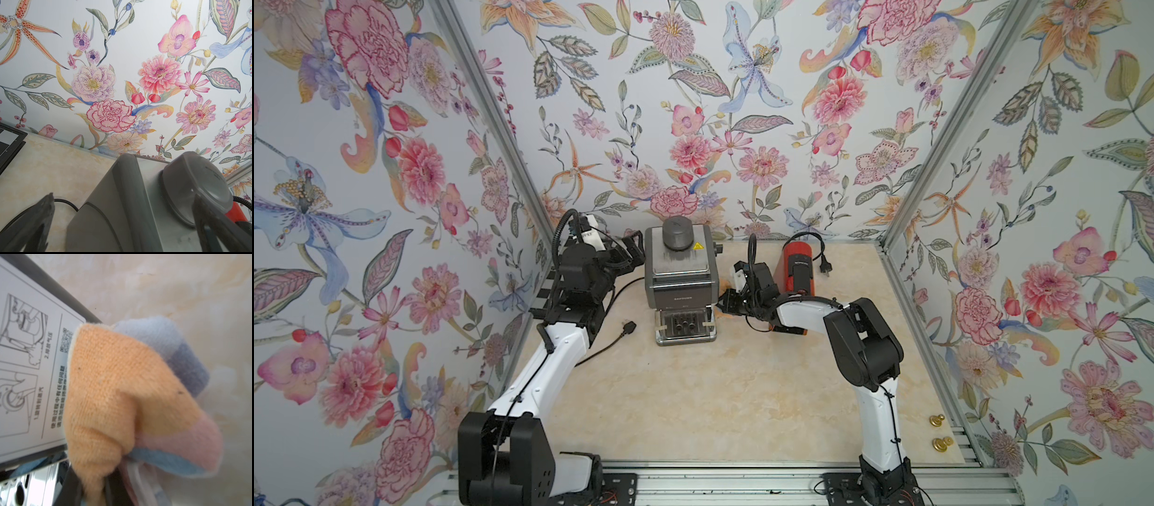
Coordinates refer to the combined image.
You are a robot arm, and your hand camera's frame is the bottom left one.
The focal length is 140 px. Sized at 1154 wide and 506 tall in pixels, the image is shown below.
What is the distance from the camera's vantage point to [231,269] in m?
0.114

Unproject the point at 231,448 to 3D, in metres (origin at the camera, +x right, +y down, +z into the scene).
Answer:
(0.059, 0.037, 0.102)

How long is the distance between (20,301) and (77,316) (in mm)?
33

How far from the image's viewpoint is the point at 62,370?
80mm

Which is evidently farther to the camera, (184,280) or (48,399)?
(184,280)

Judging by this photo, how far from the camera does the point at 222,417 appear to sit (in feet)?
0.345

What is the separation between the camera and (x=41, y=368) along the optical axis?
0.067 metres

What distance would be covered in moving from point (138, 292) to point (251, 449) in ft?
0.439

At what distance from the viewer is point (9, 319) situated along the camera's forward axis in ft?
0.167

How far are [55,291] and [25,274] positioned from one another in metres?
0.016

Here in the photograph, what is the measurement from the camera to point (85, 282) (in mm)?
173

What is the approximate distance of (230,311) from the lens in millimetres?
111

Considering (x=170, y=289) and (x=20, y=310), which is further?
(x=170, y=289)

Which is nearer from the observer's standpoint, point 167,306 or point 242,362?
point 242,362

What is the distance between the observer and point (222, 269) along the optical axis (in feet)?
0.381

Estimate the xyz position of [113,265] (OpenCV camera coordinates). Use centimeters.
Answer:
(-1.5, -12.2, 15.8)
